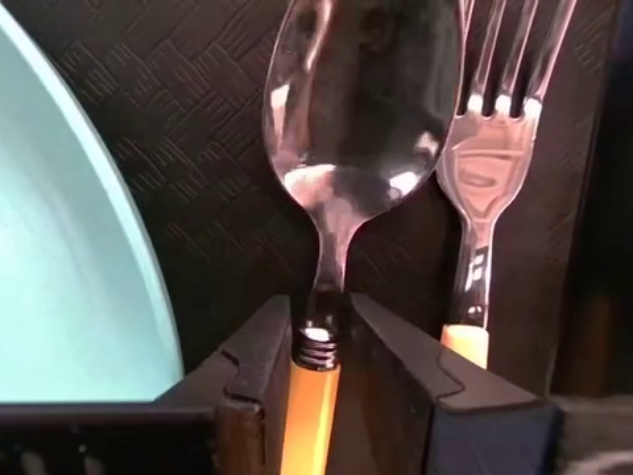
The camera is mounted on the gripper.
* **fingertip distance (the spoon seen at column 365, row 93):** 5 cm.
